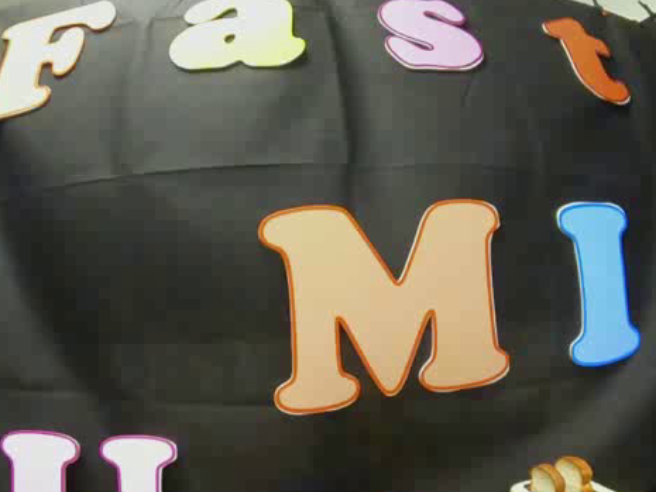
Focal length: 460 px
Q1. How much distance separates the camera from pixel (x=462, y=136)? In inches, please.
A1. 27.7 inches

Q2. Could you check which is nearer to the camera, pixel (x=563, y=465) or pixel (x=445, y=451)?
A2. pixel (x=563, y=465)

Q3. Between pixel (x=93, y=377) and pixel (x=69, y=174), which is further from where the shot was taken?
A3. pixel (x=69, y=174)

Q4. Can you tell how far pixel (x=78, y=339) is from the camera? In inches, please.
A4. 21.6 inches

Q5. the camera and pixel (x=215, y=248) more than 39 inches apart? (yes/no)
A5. no

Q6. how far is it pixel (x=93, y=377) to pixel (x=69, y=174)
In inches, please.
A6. 14.2 inches

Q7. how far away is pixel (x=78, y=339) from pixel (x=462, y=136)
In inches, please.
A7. 27.1 inches

